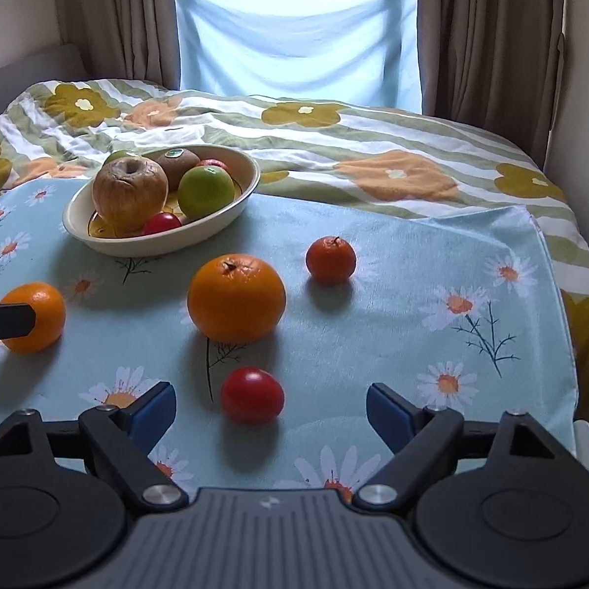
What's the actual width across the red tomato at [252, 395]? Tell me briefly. Maybe 0.034 m.
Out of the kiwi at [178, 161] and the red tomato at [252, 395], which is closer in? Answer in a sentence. The red tomato is closest.
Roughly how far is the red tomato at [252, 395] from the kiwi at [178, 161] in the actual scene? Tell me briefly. About 0.283 m apart.
